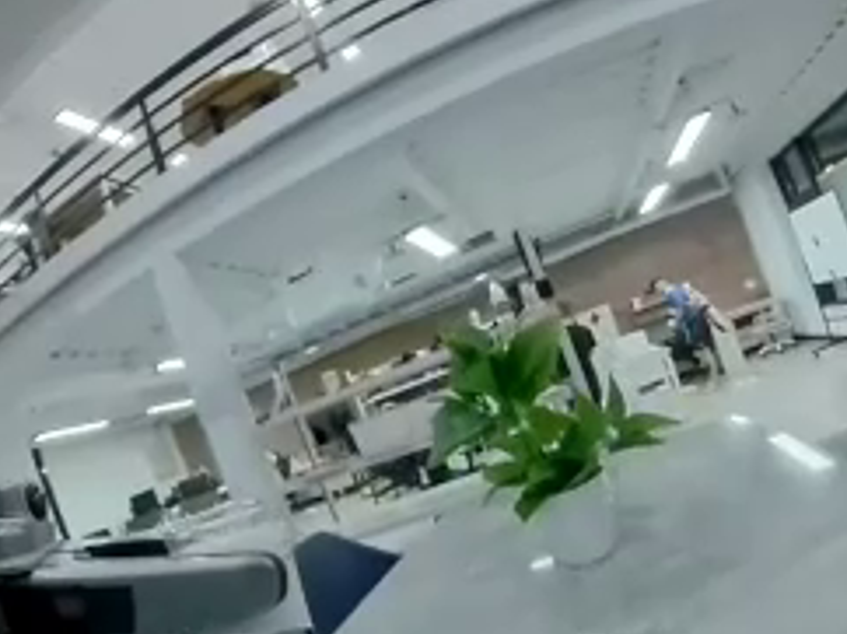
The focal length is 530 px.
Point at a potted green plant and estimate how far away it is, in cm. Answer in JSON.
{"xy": [551, 439], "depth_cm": 59.6}
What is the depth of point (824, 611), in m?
0.327
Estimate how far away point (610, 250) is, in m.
5.977
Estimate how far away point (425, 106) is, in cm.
254.9
